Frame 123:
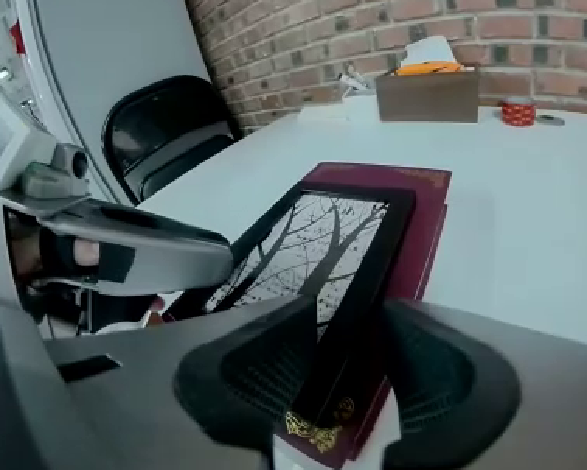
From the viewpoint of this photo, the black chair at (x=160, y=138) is 0.68 m away.
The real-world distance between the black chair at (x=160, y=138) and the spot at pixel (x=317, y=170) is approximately 0.66 m.
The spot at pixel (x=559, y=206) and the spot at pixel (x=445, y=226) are 0.13 m apart.
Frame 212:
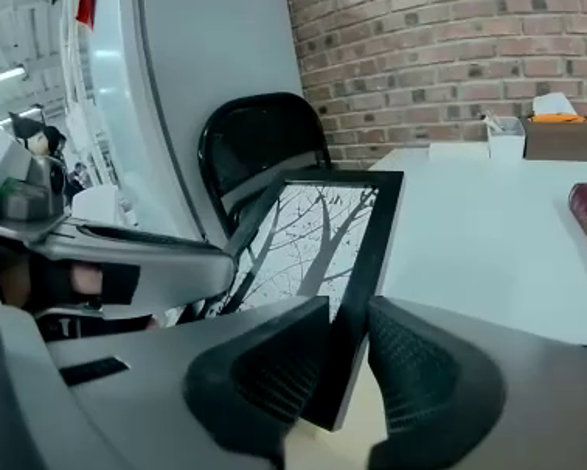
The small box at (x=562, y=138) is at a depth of 0.27 m.
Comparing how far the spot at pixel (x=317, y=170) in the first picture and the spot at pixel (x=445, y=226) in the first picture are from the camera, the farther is the spot at pixel (x=317, y=170) in the first picture.
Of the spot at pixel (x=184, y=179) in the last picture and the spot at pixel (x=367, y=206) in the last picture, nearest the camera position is the spot at pixel (x=367, y=206) in the last picture.
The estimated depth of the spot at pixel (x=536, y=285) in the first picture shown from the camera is 0.12 m.
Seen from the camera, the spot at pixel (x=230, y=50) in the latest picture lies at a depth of 0.50 m.
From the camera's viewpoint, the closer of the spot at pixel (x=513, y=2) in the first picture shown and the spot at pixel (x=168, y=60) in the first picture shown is the spot at pixel (x=513, y=2) in the first picture shown.
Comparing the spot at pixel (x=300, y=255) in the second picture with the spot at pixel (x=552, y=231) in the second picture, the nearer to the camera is the spot at pixel (x=300, y=255) in the second picture.
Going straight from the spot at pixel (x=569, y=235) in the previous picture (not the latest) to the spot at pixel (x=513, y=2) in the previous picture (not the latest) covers 0.45 m.
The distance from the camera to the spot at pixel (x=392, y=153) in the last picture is 0.66 m.
